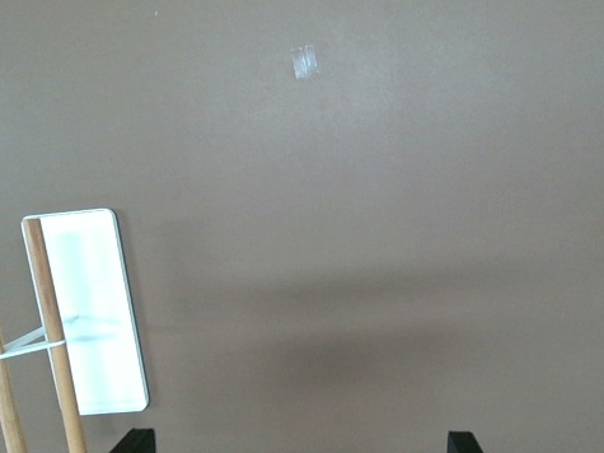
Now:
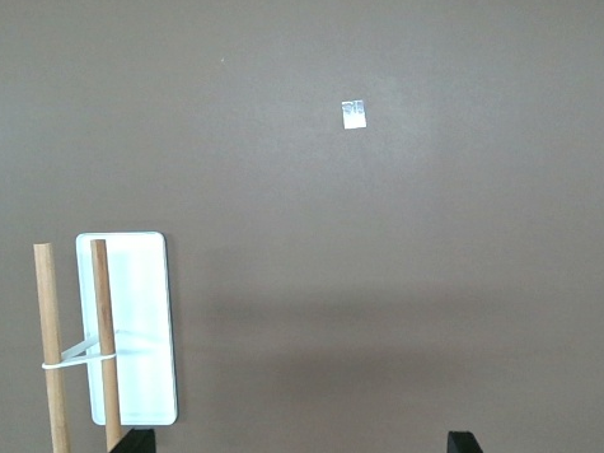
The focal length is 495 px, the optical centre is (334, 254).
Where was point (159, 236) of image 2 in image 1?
[109, 212]
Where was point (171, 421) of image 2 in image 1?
[142, 407]
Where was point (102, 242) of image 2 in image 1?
[36, 220]
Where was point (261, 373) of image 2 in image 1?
[231, 350]
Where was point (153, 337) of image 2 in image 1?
[113, 321]
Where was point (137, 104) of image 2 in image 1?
[70, 70]
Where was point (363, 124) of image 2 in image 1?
[315, 71]
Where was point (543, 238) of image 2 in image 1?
[522, 182]
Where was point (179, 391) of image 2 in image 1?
[148, 375]
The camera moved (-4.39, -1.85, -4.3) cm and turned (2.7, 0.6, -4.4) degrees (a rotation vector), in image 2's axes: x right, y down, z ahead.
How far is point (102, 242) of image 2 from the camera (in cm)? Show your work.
Same point in image 1: (36, 220)
Lens distortion: small
With the camera's turn undone = (36, 220) rotated by (-2.7, -0.6, 4.4) degrees = (32, 220)
Disparity in x = 32 - 102 = -70 px
Pixels from centre = 32 - 334 = -302 px
Depth = (focal length · move right - pixels from centre · move ahead) / disparity = (495 · (-4.39) - (-302) · (-4.3)) / (-70) = (-2173.05 - 1298.6) / (-70) = -3471.65 / (-70) = 49.6 cm
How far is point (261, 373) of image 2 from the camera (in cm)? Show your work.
Same point in image 1: (231, 350)
Lens distortion: small
With the camera's turn undone = (231, 350) rotated by (-2.7, -0.6, 4.4) degrees = (216, 366)
Disparity in x = 216 - 261 = -45 px
Pixels from centre = 216 - 334 = -118 px
Depth = (focal length · move right - pixels from centre · move ahead) / disparity = (495 · (-4.39) - (-118) · (-4.3)) / (-45) = (-2173.05 - 507.4) / (-45) = -2680.45 / (-45) = 59.6 cm
